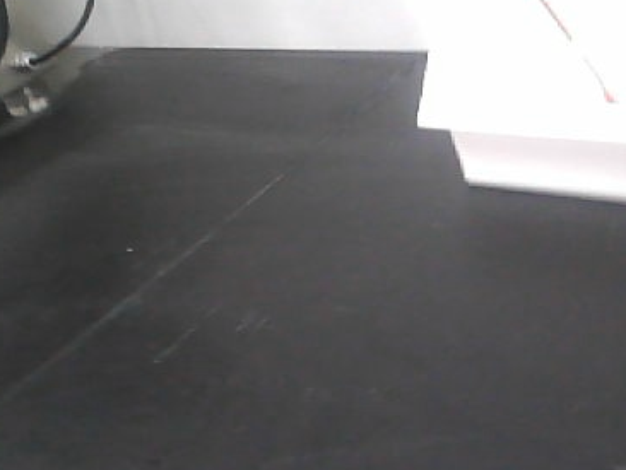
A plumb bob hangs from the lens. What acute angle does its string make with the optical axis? 61 degrees.
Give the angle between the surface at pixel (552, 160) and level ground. 74 degrees.
